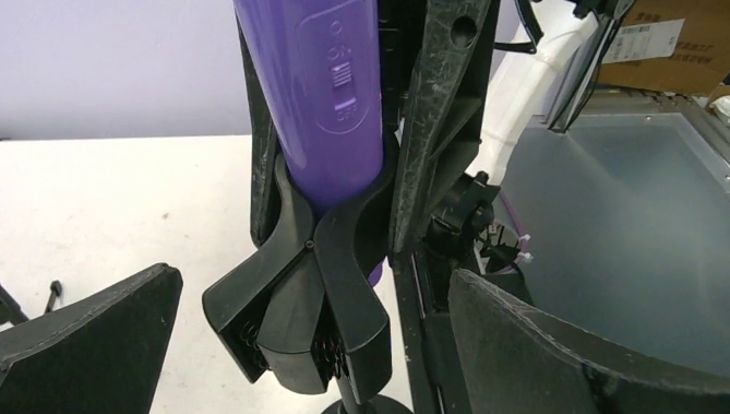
**Question:** How far is it from the microphone at (321,75) over to the clip at (326,306)? Give it in centimetres. Round it.
**Answer:** 6 centimeters

**Question:** What is the depth value of the clip at (326,306)? Give it in centimetres. Round it.
**Answer:** 13 centimeters

**Question:** Please report the distance between the lens and the microphone at (321,75). Give it in centimetres. Round it.
**Answer:** 12 centimeters

**Question:** Which is at less depth: point (450,365) or point (110,393)?
**Answer:** Point (110,393)

**Question:** Need depth of point (455,103) from the camera. Give it in centimetres. Round it.
**Answer:** 18 centimeters

**Question:** What's the depth of point (546,222) in this frame? Give it in centimetres. Round it.
**Answer:** 71 centimeters

